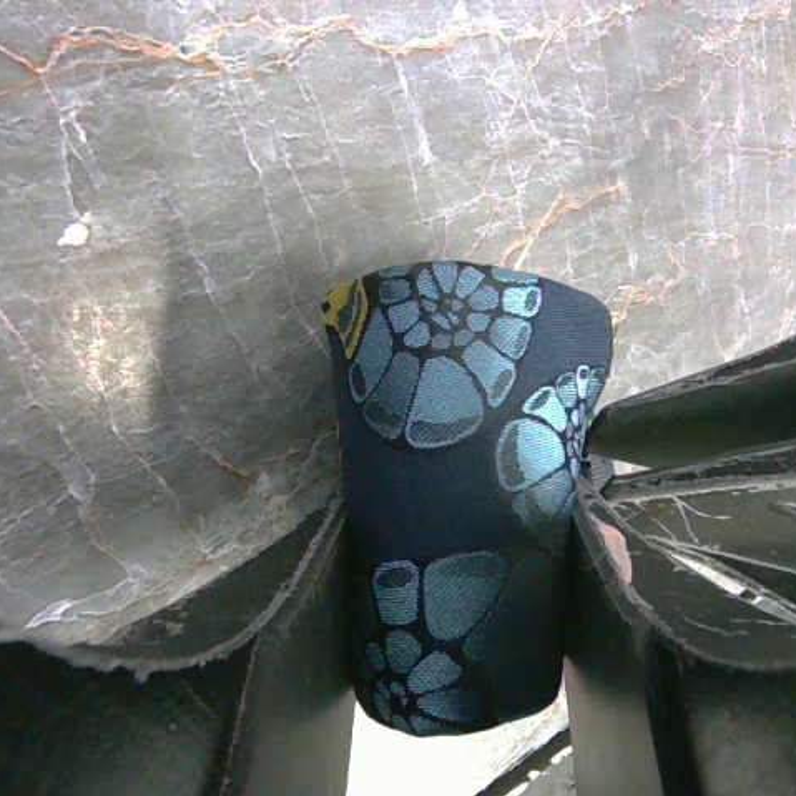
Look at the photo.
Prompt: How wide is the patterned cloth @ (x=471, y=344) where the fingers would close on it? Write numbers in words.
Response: Thirty-six millimetres.

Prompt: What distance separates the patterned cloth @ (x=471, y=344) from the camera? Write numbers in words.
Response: One hundred eight millimetres.

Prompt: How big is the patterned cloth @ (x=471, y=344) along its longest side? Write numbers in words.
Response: Seventy-one millimetres.

